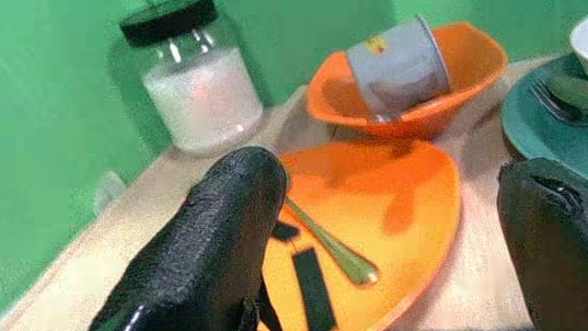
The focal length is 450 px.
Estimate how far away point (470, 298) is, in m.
0.243
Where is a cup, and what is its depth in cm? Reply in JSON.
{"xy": [399, 69], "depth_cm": 37.6}
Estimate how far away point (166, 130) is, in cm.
52.1
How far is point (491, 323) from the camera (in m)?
0.228
